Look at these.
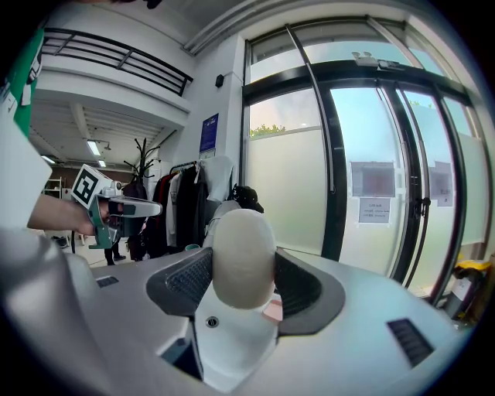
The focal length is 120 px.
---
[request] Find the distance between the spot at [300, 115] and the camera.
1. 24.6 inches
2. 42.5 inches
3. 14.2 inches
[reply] 2
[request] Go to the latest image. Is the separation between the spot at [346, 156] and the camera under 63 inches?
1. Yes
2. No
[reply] 1
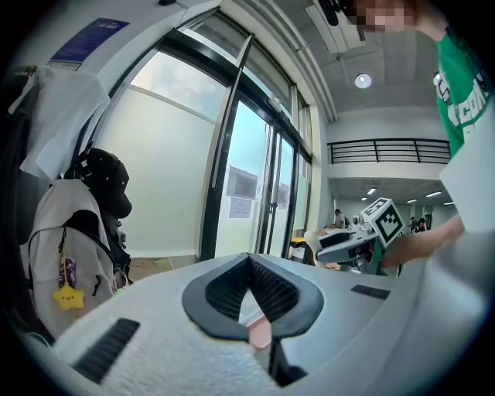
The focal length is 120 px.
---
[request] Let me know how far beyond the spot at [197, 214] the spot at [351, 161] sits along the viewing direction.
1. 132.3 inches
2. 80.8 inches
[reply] 2
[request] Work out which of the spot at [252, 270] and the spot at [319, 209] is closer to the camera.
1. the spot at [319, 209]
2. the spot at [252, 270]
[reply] 2
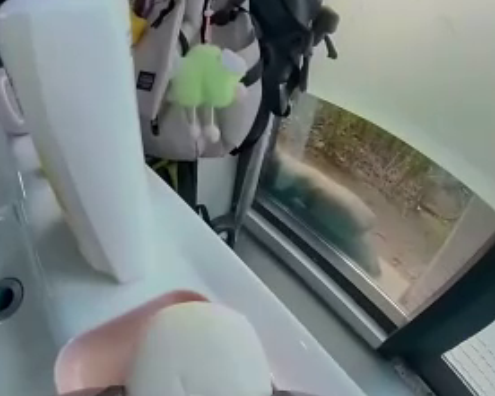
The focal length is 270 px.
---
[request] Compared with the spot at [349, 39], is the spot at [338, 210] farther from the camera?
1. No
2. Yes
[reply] 2
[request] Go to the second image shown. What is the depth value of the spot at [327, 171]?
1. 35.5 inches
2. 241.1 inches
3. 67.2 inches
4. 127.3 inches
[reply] 4
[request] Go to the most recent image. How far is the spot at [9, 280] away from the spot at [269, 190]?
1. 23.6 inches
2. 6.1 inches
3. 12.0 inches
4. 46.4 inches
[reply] 4
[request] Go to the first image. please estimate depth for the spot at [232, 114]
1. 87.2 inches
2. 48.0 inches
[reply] 2
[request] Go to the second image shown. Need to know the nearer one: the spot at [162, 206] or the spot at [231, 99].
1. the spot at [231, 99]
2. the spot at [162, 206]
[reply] 2
